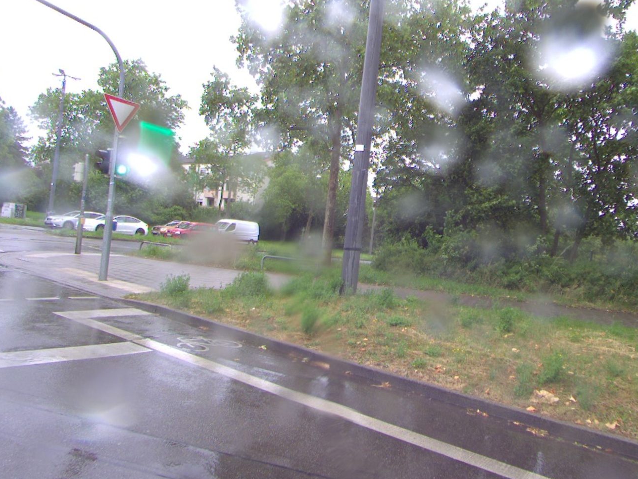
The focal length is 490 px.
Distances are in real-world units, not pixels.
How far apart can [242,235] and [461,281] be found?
112 ft

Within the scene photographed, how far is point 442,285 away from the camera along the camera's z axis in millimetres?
14573

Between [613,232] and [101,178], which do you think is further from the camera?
[101,178]

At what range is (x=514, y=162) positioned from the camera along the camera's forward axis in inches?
641

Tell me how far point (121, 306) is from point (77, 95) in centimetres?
3900

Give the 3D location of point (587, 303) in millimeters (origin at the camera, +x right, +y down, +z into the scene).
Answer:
(7440, 1709, 12796)

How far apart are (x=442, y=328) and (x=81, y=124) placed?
141ft

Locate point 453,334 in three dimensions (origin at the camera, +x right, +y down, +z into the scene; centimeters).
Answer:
(204, 138, 719)

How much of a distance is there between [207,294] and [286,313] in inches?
89.5

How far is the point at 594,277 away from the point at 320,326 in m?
9.76

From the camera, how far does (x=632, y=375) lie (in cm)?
565

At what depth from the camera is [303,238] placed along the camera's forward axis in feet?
228

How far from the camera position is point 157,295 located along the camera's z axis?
9786 millimetres

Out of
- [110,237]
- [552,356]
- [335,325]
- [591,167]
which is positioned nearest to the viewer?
[552,356]

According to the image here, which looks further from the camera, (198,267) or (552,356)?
(198,267)

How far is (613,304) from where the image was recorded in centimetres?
1251

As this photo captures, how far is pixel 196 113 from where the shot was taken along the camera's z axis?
39.3ft

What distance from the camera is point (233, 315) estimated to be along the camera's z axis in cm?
825

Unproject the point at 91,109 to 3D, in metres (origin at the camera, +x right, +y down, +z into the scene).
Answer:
(-18.19, -10.05, 42.06)

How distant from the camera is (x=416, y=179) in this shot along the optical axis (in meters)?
33.9

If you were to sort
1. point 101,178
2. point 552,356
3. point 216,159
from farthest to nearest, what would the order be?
point 101,178, point 216,159, point 552,356

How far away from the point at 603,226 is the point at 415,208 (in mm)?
13826

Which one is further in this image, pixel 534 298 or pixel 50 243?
pixel 50 243
